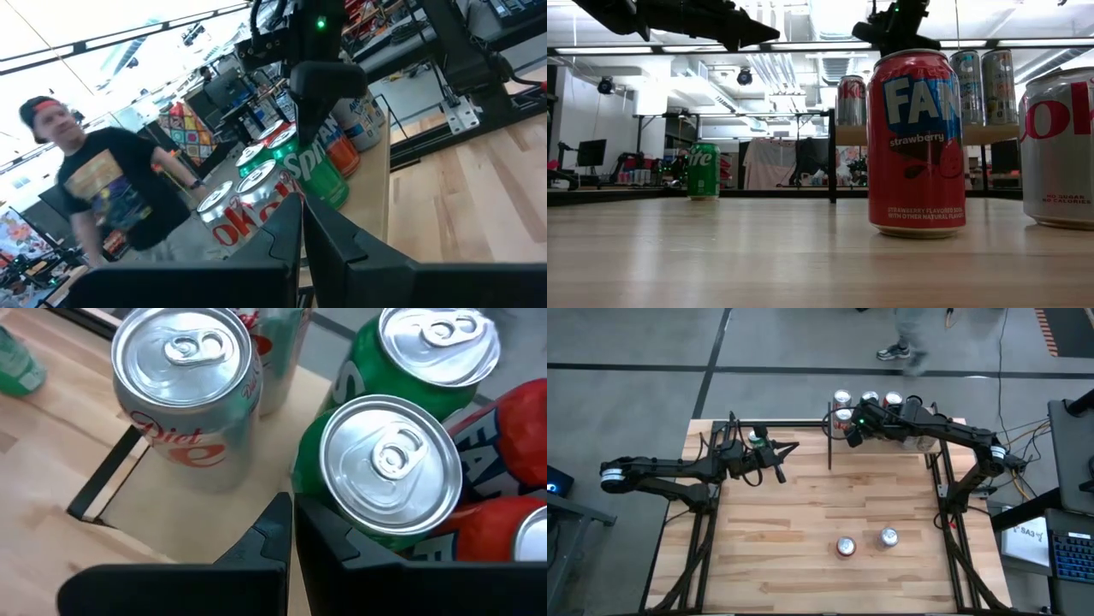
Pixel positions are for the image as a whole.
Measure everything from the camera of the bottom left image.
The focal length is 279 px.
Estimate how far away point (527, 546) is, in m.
0.099
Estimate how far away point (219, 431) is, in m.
0.115
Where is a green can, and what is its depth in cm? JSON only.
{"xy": [389, 470], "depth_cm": 10.0}
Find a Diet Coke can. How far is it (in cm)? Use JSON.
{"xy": [189, 393], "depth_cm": 10.4}
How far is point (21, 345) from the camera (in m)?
0.342
